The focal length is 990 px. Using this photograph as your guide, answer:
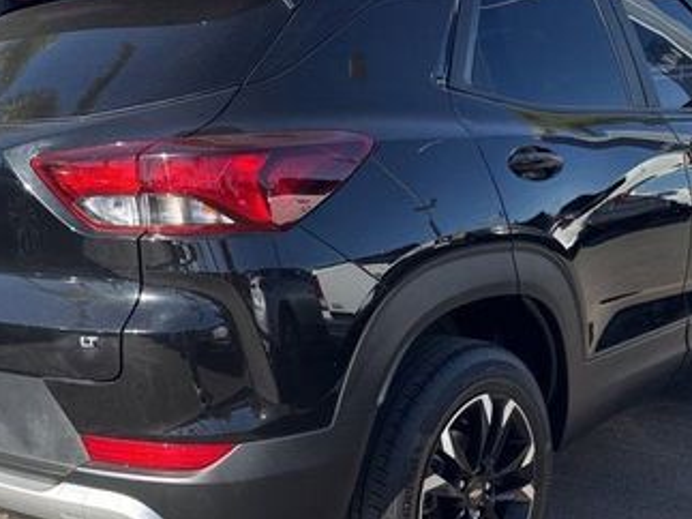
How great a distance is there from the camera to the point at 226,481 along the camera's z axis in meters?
2.09

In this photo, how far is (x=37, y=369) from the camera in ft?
7.28

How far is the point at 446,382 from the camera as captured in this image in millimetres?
2446

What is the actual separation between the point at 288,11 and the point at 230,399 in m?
0.94

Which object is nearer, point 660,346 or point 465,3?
point 465,3

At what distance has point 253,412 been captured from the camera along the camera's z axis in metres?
2.09

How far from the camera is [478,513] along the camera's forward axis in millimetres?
2648

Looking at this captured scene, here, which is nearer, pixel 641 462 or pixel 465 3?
pixel 465 3

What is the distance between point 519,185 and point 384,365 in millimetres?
697

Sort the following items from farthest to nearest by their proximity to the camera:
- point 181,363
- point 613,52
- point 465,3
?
1. point 613,52
2. point 465,3
3. point 181,363

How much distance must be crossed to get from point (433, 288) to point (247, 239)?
537mm

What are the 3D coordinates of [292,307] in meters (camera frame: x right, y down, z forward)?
(-0.11, 0.10, 2.10)

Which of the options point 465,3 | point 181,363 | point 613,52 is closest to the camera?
point 181,363

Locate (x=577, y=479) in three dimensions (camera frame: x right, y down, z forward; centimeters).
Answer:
(87, 83, 366)

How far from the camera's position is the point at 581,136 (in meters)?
2.95

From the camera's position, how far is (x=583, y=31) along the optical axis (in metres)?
3.26

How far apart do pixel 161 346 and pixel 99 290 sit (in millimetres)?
194

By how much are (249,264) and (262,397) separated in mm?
284

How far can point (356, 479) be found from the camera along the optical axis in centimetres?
230

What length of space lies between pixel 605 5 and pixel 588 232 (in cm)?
93

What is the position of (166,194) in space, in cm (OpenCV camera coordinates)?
(-37, -13, 207)

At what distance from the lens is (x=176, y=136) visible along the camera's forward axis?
6.91ft
